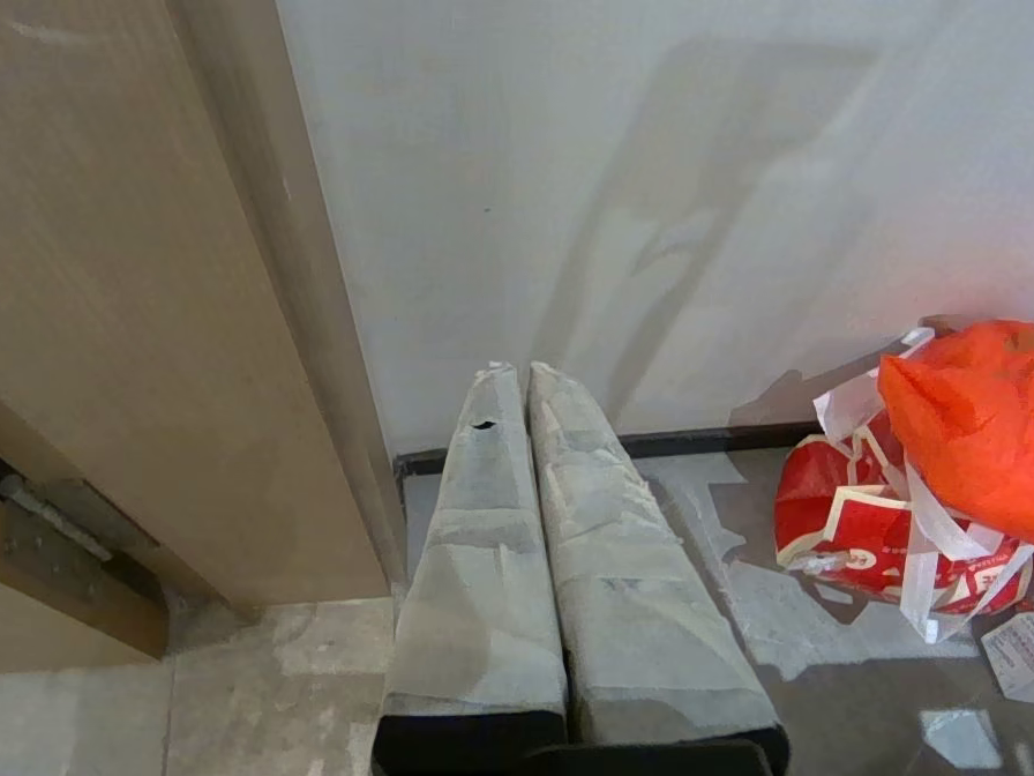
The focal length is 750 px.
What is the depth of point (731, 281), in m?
0.64
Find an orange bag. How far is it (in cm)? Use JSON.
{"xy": [1006, 402], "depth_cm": 59.8}
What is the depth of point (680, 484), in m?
0.91
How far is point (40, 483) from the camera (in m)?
0.55
